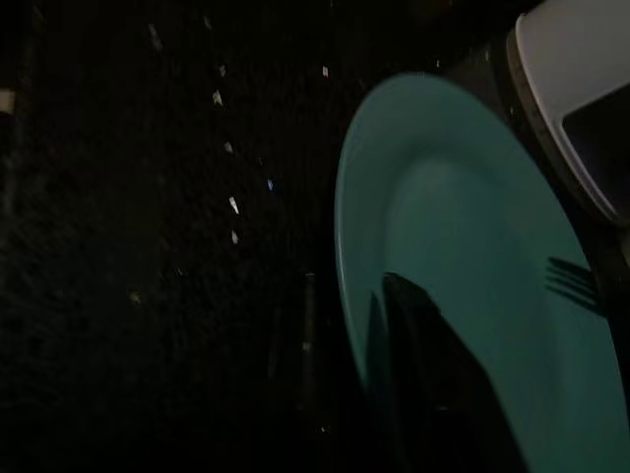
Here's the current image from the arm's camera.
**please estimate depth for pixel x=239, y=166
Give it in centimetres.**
12.8cm

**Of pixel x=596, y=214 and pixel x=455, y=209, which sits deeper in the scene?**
Pixel x=596, y=214

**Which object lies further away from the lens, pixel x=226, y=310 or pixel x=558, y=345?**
Pixel x=558, y=345

